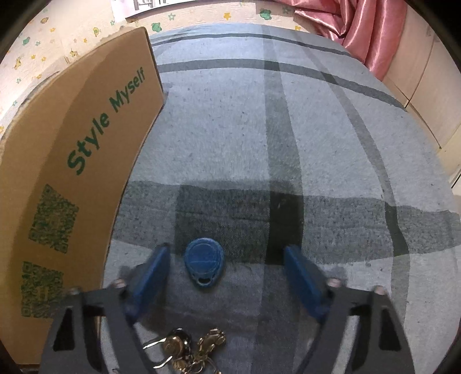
| the blue key fob at column 205, row 263 real width (m) | 0.027 |
| the blue key fob at column 205, row 263 camera depth (m) | 0.108 |
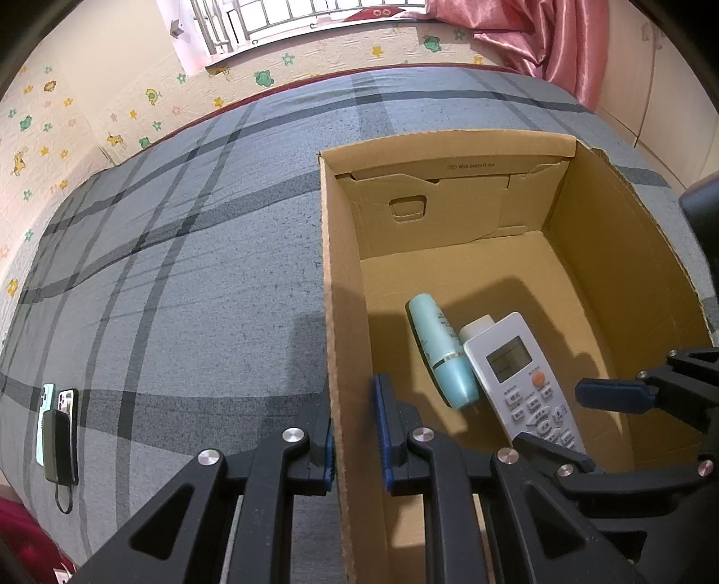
| the teal bottle at column 443, row 351 real width (m) | 0.028 |
| the grey plaid bedspread at column 188, row 269 camera depth (m) | 0.299 |
